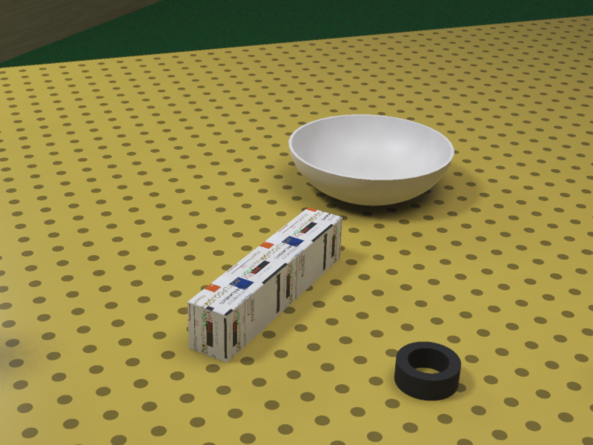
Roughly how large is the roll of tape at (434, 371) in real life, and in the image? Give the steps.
Actual size ~ 4.8 cm
Opposite edges: (395, 367), (459, 374)
Size in the image = sqrt((459 - 395)**2 + (374 - 367)**2) = 64 px
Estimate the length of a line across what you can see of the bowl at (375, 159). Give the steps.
Actual size ~ 17.2 cm
Opposite edges: (293, 159), (451, 159)
Size in the image = 451 - 293 = 158 px
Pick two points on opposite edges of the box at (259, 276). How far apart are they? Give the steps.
Actual size ~ 5.8 cm
Opposite edges: (243, 258), (287, 306)
Size in the image = sqrt((287 - 243)**2 + (306 - 258)**2) = 65 px
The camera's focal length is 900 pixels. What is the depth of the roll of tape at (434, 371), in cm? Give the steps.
Distance = focal length * actual size / size in the image = 900 * 4.8 / 64 = 67.5 cm
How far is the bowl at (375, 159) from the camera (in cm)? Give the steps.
Distance = focal length * actual size / size in the image = 900 * 17.2 / 158 = 98.0 cm
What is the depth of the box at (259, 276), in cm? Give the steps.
Distance = focal length * actual size / size in the image = 900 * 5.8 / 65 = 80.3 cm
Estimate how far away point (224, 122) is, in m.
1.160
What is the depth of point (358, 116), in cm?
105.0
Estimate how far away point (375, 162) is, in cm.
104.1
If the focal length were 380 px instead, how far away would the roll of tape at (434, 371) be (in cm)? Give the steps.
Distance = focal length * actual size / size in the image = 380 * 4.8 / 64 = 28.5 cm
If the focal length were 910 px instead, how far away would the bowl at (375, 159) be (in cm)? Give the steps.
Distance = focal length * actual size / size in the image = 910 * 17.2 / 158 = 99.1 cm
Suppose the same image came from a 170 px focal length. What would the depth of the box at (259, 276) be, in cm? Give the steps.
Distance = focal length * actual size / size in the image = 170 * 5.8 / 65 = 15.2 cm
